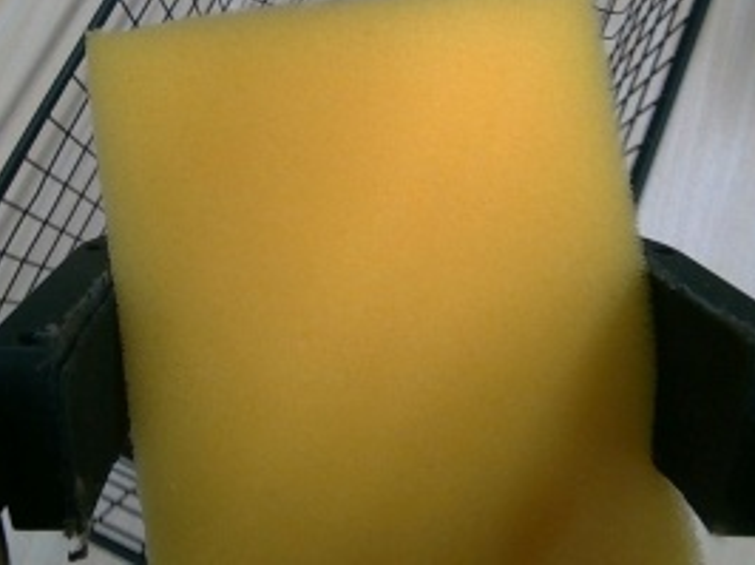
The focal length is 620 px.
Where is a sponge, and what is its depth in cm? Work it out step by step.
Location: (376, 251)
Edges: (122, 329), (641, 264)
Span in the image = sqrt((641 - 122)^2 + (329 - 264)^2) = 523 px
Real span: about 6.7 cm
Distance = focal length * real span / span in the image = 620 * 6.7 / 523 = 7.9 cm
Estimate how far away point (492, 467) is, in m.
0.075
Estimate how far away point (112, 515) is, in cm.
20.8
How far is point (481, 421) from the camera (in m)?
0.075
